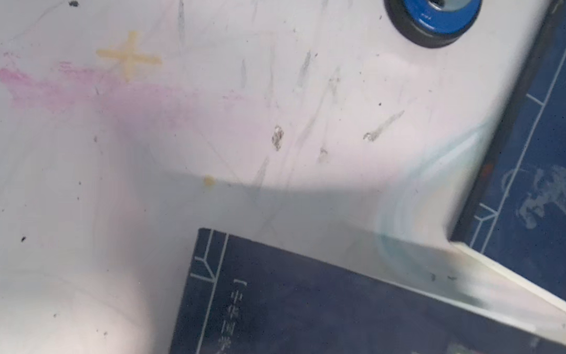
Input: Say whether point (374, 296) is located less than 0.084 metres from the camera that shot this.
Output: no
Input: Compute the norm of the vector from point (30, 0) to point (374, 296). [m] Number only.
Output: 0.162
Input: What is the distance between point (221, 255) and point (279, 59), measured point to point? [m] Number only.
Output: 0.080
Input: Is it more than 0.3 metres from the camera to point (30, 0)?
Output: no
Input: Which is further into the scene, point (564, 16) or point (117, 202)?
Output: point (564, 16)
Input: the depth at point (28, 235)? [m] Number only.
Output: 0.116
